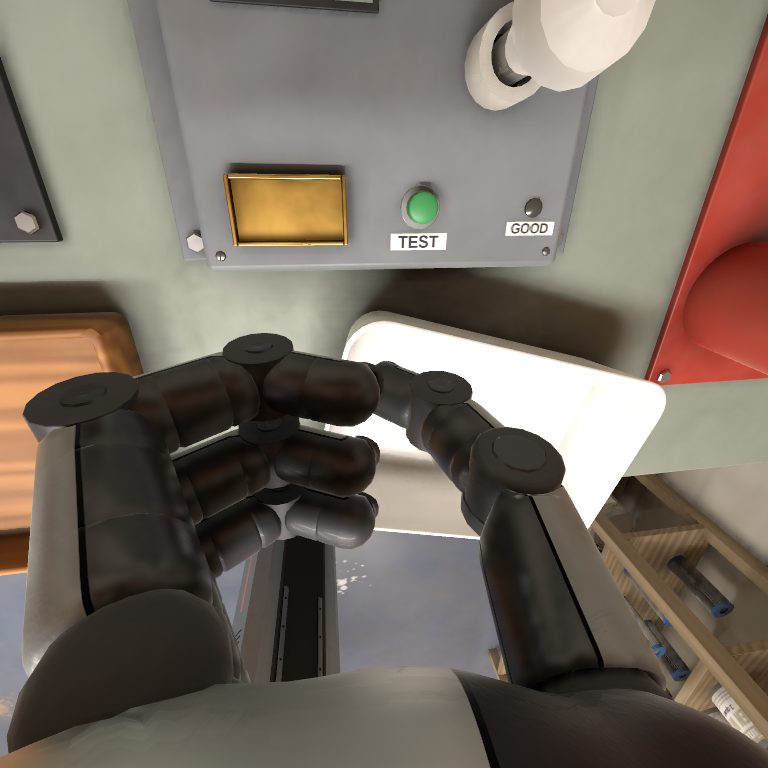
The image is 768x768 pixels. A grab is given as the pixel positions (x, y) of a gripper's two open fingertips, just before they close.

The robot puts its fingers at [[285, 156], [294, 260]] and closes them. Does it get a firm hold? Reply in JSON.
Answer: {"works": true}

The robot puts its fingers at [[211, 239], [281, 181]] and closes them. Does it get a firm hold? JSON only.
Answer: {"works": false, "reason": "finger_hits_object"}

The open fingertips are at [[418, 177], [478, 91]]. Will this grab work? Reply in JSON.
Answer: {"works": false, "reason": "misses"}

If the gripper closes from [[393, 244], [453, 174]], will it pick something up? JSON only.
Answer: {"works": true}

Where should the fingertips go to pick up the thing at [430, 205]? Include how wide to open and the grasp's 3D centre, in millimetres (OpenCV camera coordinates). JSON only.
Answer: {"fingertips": [[416, 238], [423, 174]], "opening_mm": 43, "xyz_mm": [27, -130, 280]}

